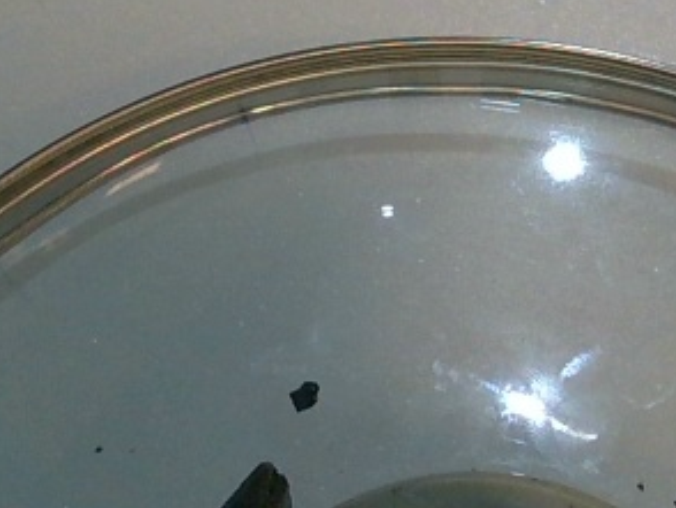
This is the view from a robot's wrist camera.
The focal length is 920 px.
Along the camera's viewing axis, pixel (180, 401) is 15.9 cm out.
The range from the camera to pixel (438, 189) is 17.1 cm.
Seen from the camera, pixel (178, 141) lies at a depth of 17.2 cm.
